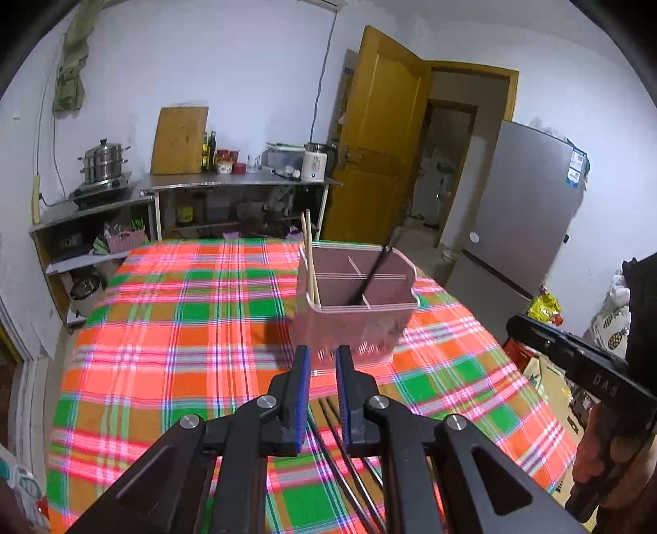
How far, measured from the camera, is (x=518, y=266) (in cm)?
97.1

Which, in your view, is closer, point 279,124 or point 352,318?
point 352,318

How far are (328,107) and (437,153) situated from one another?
8.318 ft

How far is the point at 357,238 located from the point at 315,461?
77.42 inches

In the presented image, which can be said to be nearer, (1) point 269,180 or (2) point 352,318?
(2) point 352,318

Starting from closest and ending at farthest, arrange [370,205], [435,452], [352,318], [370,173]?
[435,452] → [352,318] → [370,173] → [370,205]

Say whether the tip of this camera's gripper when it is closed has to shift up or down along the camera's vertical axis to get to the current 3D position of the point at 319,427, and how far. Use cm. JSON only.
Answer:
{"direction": "down", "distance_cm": 12.7}

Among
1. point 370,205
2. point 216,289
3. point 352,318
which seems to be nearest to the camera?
point 352,318

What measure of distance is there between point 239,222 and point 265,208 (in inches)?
8.16

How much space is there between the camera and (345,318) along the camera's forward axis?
0.28 meters

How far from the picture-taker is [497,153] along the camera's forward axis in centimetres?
91.6

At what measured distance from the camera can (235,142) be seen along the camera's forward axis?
1.41 metres

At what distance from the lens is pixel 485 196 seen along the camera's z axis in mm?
1040

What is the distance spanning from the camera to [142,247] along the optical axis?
51.4 centimetres

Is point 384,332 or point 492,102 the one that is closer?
point 384,332

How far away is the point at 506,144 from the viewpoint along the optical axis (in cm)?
85.5

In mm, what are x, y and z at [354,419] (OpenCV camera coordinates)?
(9, 42, 73)

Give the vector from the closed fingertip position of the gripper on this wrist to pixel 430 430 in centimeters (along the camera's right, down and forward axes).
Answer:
(3.4, 1.1, -6.5)

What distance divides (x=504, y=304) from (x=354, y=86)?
1.60 metres

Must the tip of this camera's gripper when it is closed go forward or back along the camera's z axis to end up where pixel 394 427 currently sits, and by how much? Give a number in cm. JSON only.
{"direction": "back", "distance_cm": 6.5}

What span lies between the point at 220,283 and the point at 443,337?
0.42 metres

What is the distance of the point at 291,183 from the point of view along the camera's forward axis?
132.8 centimetres

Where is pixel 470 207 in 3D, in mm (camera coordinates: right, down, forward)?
(1777, -981, 2615)

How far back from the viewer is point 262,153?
155.9 cm

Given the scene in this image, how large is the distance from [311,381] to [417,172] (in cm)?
378.7

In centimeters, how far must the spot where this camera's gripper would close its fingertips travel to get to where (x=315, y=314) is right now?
14.2

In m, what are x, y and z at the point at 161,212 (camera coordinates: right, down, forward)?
(-0.990, -0.454, 1.243)
